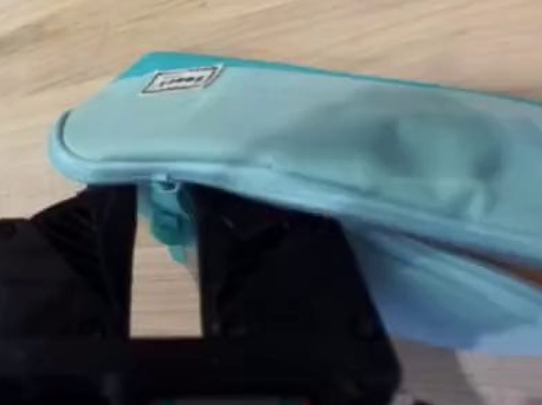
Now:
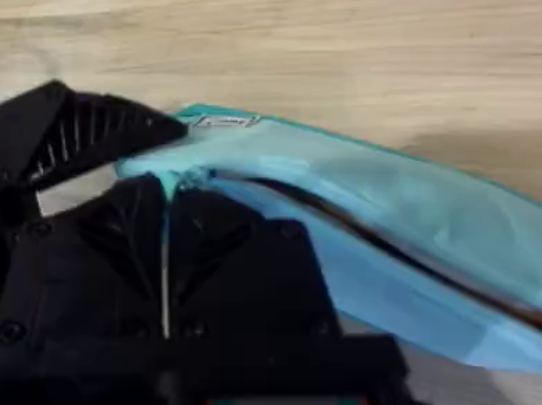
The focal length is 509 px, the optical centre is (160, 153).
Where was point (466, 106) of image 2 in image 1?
[455, 29]
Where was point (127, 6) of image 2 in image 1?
[45, 13]
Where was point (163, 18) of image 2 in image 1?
[86, 16]
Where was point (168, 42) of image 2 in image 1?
[98, 41]
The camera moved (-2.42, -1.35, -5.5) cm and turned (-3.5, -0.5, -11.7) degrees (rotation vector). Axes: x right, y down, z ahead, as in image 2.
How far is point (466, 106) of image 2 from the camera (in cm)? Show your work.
In image 1: (455, 29)
Lens distortion: small
With the camera's turn undone = (455, 29) rotated by (3.5, 0.5, 11.7) degrees = (488, 60)
Disparity in y = 60 − 106 = -46 px
Pixels from centre = 60 − 153 = -93 px
Depth = (focal length × move down − pixels from centre × move ahead) / disparity = (509 × (-1.35) − (-93) × (-5.5)) / (-46) = (-687.15 − 511.5) / (-46) = -1198.65 / (-46) = 26.1 cm
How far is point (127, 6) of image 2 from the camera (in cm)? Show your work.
In image 1: (45, 13)
Lens distortion: small
With the camera's turn undone = (45, 13) rotated by (3.5, 0.5, 11.7) degrees = (82, -41)
Disparity in y = -41 − 6 = -47 px
Pixels from centre = -41 − 153 = -194 px
Depth = (focal length × move down − pixels from centre × move ahead) / disparity = (509 × (-1.35) − (-194) × (-5.5)) / (-47) = (-687.15 − 1067) / (-47) = -1754.15 / (-47) = 37.3 cm
